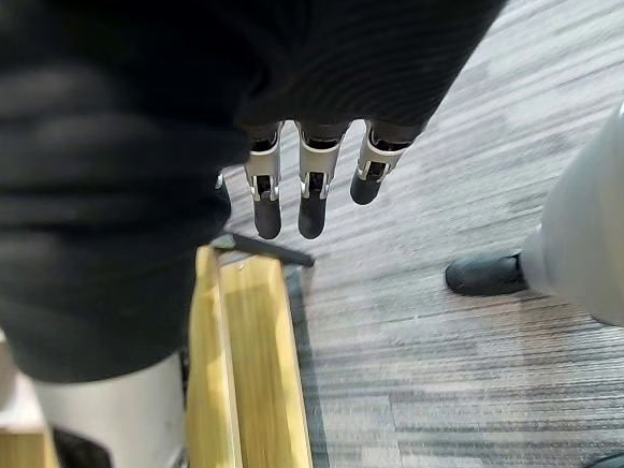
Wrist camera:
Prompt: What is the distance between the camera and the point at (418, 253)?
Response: About 530 mm.

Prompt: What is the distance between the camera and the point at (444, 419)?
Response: About 472 mm.

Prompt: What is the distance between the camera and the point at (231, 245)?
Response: About 397 mm.

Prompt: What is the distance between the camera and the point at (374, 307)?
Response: About 542 mm.

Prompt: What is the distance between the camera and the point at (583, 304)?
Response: About 216 mm.

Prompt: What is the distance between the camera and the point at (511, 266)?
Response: About 448 mm.

